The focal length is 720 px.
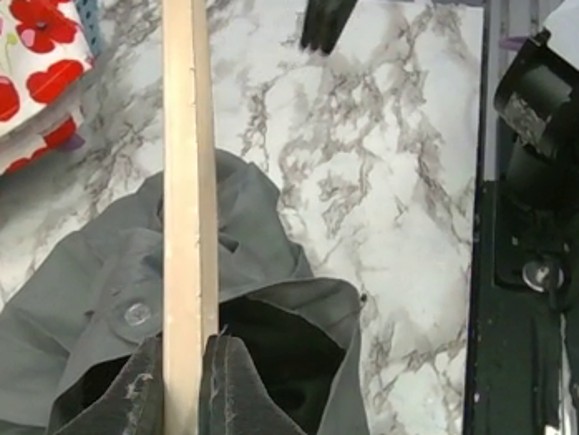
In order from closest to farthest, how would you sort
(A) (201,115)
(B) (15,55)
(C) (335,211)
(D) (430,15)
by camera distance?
(A) (201,115) → (B) (15,55) → (C) (335,211) → (D) (430,15)

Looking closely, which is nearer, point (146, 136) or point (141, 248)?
point (141, 248)

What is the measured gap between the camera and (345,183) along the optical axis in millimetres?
644

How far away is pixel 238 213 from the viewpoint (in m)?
0.577

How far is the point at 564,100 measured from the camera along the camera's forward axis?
0.506m

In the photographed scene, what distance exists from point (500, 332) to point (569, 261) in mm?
85

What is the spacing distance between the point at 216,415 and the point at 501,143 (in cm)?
61.1

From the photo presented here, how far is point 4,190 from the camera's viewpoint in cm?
64.1

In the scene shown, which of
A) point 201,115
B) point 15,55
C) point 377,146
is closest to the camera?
point 201,115

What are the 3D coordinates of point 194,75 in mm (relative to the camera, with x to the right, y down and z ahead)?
(-19, -28, 143)

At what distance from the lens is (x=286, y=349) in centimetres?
44.1

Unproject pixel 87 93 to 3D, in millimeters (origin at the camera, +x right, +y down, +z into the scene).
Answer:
(-207, -125, 723)

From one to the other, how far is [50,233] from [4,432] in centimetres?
19.9

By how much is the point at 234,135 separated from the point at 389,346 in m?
0.256

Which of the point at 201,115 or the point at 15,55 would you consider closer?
the point at 201,115

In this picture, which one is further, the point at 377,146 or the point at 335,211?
the point at 377,146

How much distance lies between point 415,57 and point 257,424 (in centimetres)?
69.3

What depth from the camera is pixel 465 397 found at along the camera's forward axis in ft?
1.694

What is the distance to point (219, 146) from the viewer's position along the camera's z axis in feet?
2.210

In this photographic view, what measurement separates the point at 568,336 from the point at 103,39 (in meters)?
0.547

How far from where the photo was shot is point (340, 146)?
0.671 m

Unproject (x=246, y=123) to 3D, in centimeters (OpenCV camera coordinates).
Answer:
(-4.3, -8.9, 69.2)

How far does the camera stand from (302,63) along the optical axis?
745 millimetres
